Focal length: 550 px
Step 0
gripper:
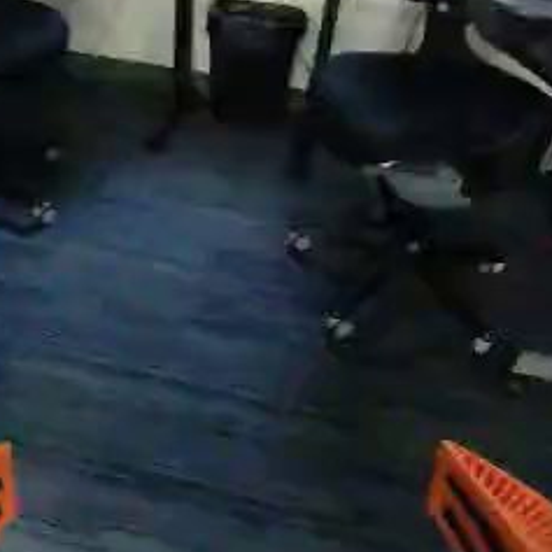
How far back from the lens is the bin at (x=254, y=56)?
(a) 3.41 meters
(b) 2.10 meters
b
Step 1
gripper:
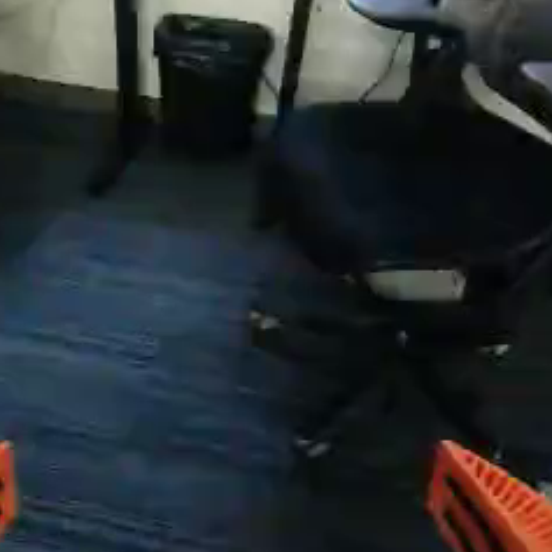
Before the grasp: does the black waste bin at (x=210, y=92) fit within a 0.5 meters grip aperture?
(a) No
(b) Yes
b
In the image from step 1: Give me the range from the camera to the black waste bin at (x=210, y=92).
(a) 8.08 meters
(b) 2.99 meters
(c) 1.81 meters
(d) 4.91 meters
c
